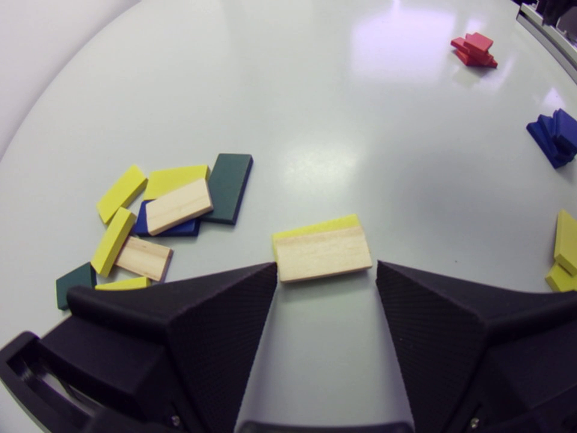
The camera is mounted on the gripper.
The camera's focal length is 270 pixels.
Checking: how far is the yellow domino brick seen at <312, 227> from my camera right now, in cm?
12.4
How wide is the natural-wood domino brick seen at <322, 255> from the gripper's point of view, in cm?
2.0
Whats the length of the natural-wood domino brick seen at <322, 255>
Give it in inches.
1.7
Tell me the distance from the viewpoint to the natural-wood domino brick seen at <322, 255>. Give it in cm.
11.9
